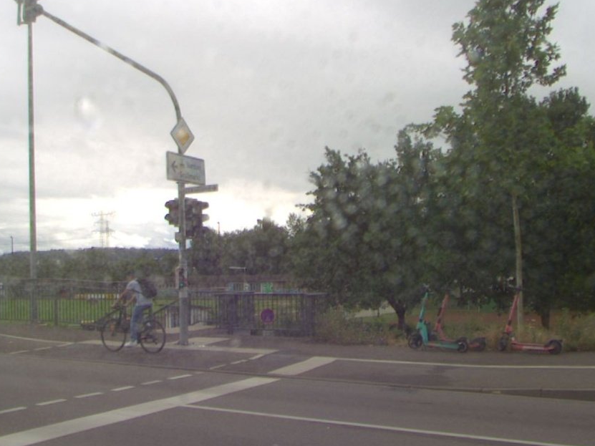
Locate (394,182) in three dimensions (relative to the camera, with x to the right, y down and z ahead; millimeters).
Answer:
(6065, -2410, 46635)

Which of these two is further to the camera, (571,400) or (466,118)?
(466,118)

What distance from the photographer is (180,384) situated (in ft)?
33.7

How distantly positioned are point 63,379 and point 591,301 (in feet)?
141

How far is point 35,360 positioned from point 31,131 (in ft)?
29.3

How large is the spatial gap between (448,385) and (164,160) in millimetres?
7815

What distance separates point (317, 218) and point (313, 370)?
2986 centimetres

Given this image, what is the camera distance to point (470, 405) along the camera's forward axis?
351 inches

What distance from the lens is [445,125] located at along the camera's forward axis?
16.1 metres

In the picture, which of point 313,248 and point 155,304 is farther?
point 313,248

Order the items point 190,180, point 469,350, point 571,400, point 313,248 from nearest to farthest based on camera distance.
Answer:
point 571,400 < point 469,350 < point 190,180 < point 313,248

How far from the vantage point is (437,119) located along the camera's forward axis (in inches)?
669

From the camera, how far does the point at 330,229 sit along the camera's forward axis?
41.6 m

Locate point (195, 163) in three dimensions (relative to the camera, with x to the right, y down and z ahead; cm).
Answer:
(-238, -132, 1621)

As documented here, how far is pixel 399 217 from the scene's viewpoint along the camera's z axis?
4925 cm

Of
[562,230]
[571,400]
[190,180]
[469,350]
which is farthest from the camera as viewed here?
[562,230]

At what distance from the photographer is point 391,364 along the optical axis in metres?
12.5

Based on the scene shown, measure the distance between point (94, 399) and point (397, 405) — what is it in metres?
3.88

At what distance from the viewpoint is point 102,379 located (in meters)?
10.6

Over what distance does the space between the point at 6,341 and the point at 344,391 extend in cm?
986

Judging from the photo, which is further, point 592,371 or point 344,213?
point 344,213

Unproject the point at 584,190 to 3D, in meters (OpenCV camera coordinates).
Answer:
(13.98, -1.42, 36.89)

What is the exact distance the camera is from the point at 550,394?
9.64 m
